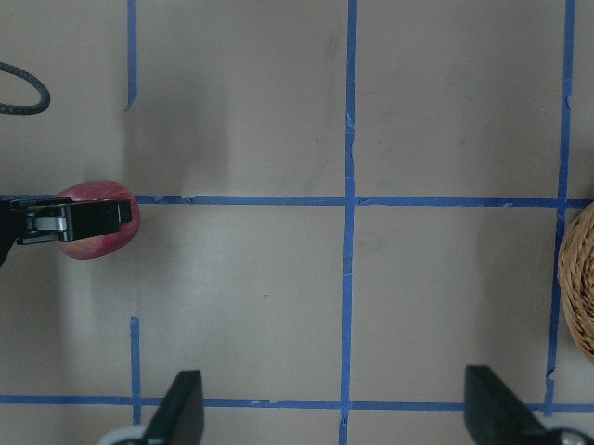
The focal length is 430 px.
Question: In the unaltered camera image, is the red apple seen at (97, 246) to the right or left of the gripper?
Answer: Left.

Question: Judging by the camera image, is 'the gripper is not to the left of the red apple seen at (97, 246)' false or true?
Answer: True.

